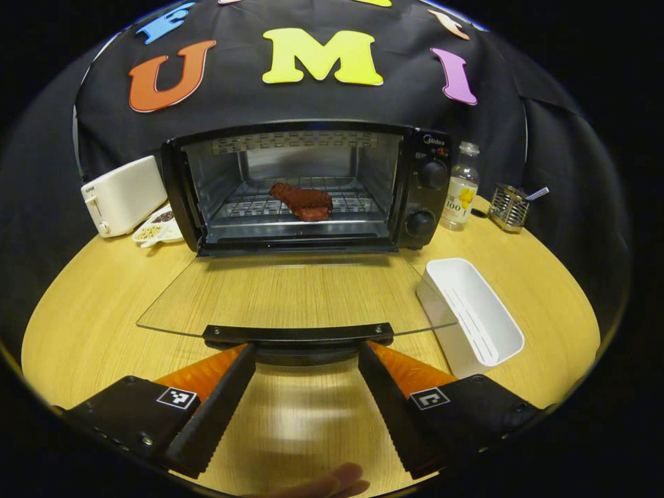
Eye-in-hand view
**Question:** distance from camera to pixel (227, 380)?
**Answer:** Pixel (227, 380) sits about 0.084 metres away.

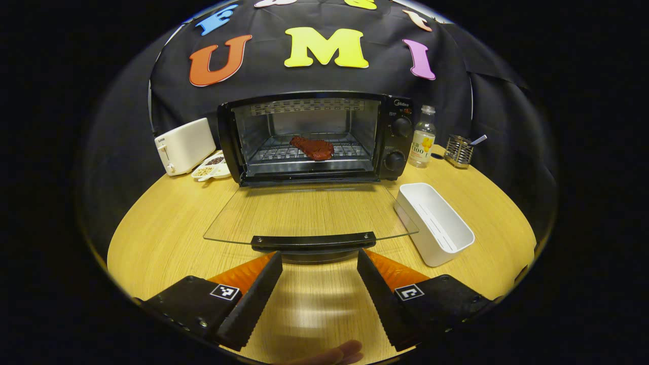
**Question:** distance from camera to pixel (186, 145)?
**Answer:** Pixel (186, 145) sits about 0.344 metres away.

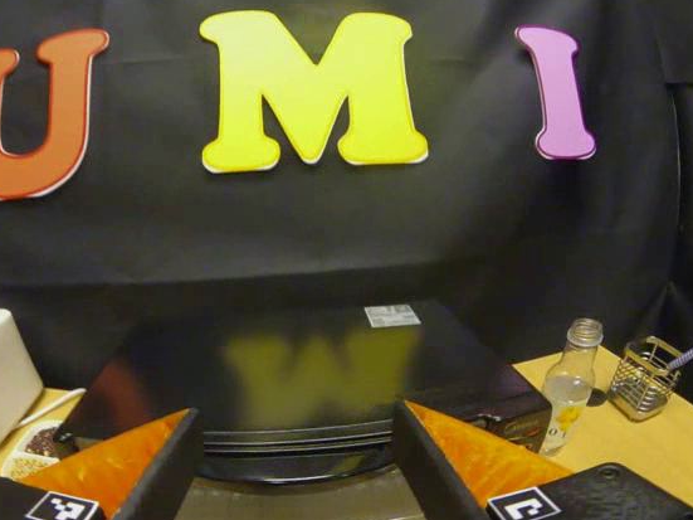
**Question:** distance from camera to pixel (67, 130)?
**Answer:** Pixel (67, 130) sits about 0.445 metres away.

